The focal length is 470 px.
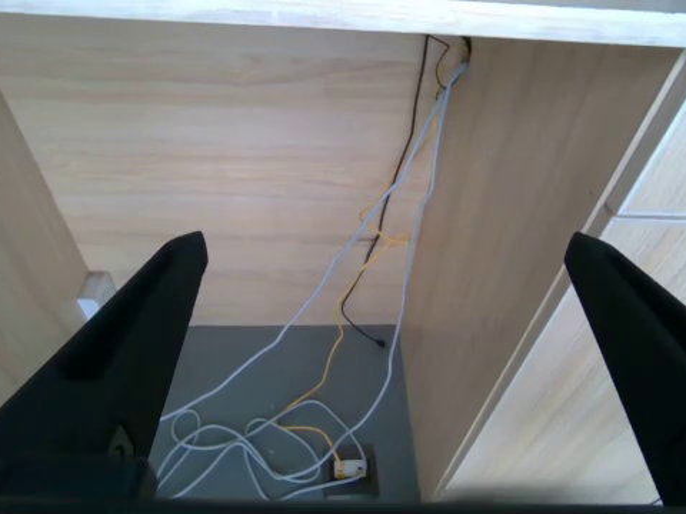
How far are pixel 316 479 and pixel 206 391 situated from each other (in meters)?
0.341

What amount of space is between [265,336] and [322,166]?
0.530 meters

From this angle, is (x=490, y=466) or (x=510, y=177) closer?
(x=510, y=177)

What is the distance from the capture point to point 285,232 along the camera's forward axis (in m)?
1.058

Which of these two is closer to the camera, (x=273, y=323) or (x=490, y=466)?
(x=490, y=466)

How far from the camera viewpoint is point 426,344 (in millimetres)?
978

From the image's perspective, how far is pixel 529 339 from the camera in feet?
1.660

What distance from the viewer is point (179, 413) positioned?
3.732 feet

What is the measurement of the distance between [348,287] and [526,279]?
2.313 ft

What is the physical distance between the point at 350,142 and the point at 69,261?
2.129 feet

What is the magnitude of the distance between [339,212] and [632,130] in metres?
0.712

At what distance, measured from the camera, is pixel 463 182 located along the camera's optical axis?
0.752 metres

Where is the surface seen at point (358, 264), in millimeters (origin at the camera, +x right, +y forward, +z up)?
(39, 1140, -21)

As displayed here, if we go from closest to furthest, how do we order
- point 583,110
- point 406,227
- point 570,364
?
1. point 583,110
2. point 570,364
3. point 406,227

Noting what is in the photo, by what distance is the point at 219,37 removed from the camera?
0.779 meters

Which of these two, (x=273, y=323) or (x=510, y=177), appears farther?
(x=273, y=323)

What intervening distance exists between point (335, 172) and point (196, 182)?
27.7 centimetres

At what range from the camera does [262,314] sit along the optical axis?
125.9 centimetres

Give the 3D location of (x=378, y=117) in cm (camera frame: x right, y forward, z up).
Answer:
(6.6, 87.0, 25.2)

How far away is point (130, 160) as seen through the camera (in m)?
0.925

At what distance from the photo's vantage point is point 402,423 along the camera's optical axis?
1123mm

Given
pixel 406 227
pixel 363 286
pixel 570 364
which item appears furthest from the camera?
pixel 363 286

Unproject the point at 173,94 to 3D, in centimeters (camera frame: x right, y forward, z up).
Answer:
(-29.0, 83.8, 27.9)
